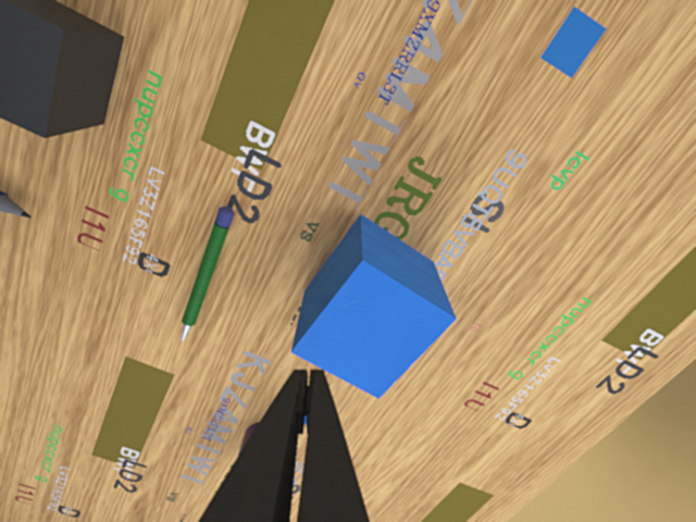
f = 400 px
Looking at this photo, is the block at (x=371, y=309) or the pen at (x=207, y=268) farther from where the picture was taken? The pen is the farther one.
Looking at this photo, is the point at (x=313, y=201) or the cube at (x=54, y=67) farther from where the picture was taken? The point at (x=313, y=201) is the farther one.
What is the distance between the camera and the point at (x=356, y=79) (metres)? Somewhere near 0.175 metres.
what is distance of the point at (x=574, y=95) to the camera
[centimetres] Somewhere near 17.6 centimetres.
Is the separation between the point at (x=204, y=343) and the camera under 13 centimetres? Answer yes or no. no
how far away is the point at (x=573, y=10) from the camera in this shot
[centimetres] Depth: 16.2 centimetres.
